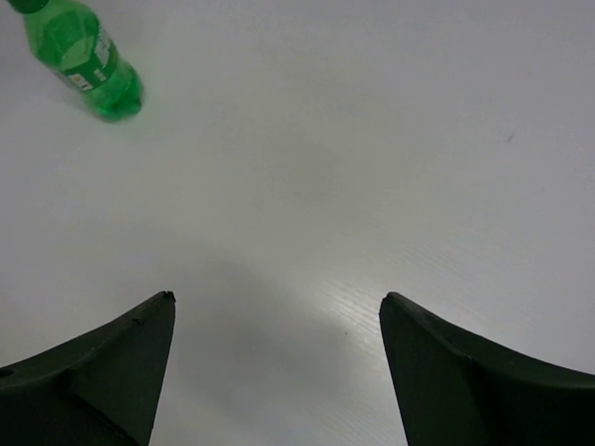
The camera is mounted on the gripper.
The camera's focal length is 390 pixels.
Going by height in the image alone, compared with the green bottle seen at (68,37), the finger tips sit lower.
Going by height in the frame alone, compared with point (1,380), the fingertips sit higher.
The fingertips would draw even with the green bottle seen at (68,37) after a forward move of 0.255 m.
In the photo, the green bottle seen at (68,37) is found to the left of the gripper.
